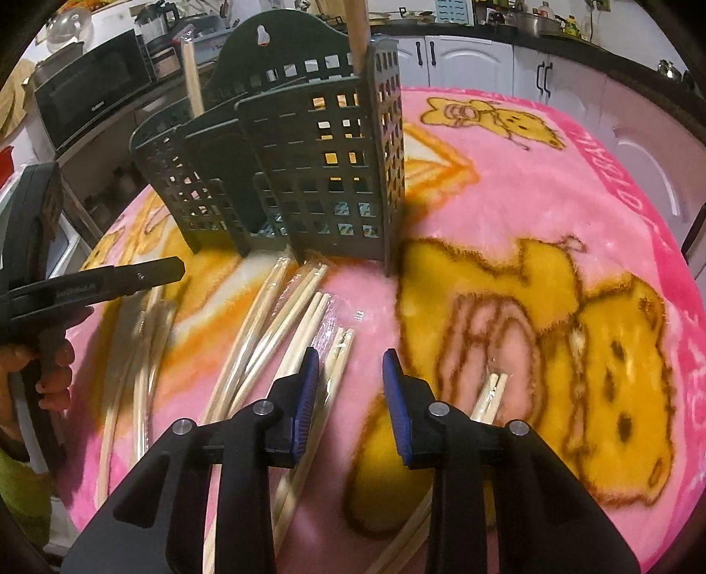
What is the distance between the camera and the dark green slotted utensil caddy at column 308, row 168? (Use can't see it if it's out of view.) Roughly 11.9 centimeters.
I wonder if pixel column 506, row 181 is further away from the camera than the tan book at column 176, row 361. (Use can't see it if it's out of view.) can't see it
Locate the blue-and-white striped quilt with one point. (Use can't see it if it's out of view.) can't see it
